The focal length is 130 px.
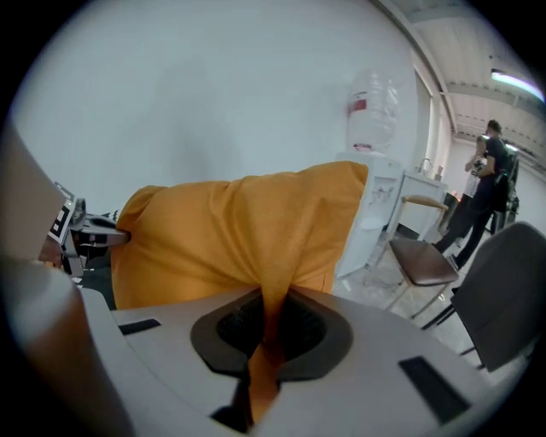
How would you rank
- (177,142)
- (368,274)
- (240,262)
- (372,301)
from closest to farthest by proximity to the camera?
1. (240,262)
2. (177,142)
3. (372,301)
4. (368,274)

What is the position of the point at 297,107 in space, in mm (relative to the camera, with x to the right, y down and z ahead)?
(113, -583, 539)

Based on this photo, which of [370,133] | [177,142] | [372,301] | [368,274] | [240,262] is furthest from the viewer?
[368,274]

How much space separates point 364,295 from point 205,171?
125.6cm

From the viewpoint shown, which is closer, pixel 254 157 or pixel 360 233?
pixel 254 157

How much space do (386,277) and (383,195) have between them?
73.2cm

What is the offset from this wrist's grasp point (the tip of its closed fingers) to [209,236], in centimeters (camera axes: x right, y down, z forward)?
(-5.4, -3.7, 0.4)

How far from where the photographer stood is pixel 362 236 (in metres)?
0.727

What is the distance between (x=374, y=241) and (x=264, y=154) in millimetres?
935

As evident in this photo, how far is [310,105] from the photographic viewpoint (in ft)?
1.801

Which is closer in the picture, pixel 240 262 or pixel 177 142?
pixel 240 262

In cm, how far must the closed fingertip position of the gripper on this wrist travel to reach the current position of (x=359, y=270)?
116.5

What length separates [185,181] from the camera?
1.773 ft

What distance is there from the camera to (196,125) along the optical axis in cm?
44.7

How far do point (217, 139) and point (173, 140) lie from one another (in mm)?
204

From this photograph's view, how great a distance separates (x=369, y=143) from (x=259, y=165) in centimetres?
61.1

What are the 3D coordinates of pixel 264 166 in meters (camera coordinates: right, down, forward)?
(-0.054, -0.275, 0.640)

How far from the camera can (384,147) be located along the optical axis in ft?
1.691

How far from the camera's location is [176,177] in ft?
1.688

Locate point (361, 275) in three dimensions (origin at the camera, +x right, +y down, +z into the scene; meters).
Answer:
(0.700, 0.452, 0.893)

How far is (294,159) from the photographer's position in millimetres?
668

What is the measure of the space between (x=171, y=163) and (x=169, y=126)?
171mm

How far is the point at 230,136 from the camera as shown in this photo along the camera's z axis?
52.1 centimetres

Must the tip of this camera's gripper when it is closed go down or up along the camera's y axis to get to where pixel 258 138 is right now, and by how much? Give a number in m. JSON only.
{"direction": "up", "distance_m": 0.448}

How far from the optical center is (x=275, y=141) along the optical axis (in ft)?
1.954

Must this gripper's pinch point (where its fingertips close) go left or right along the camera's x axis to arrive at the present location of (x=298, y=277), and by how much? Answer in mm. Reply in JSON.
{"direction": "right", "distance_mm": 26}

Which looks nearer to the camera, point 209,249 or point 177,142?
point 209,249
